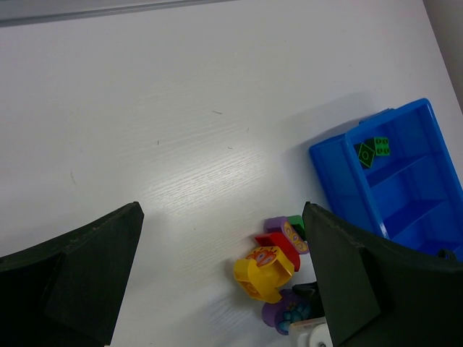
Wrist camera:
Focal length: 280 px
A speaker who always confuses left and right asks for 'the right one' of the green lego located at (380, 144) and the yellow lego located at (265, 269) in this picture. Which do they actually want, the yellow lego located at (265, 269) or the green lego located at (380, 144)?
the yellow lego

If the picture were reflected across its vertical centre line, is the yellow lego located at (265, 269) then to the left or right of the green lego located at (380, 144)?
right

